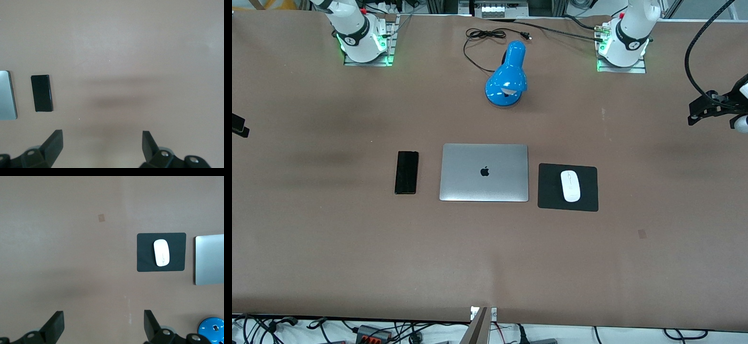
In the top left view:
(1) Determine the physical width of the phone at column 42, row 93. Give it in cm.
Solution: Looks like 7.7 centimetres.
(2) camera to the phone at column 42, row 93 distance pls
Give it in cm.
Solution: Its depth is about 55.7 centimetres.
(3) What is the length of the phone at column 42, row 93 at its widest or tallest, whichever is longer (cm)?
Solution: Estimated 15.6 centimetres.
